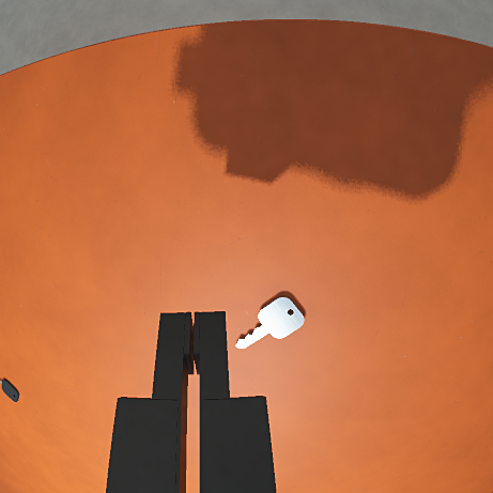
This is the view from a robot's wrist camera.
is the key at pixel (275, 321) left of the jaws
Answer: no
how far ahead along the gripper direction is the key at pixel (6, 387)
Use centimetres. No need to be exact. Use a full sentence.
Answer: The approach depth from the fingertips to the key at pixel (6, 387) is about 4cm.
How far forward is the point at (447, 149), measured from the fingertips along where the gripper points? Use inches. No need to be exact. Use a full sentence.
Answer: Measured along the approach axis, the fingertips are short of the point at (447, 149) by 3in.
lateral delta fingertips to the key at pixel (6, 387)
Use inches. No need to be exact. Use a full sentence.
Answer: The arm's lateral step to align the jaws with the key at pixel (6, 387) is 9in to the left.
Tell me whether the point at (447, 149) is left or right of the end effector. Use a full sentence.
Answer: Relative to the end effector, the point at (447, 149) falls on the right.
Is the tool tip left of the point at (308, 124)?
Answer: yes
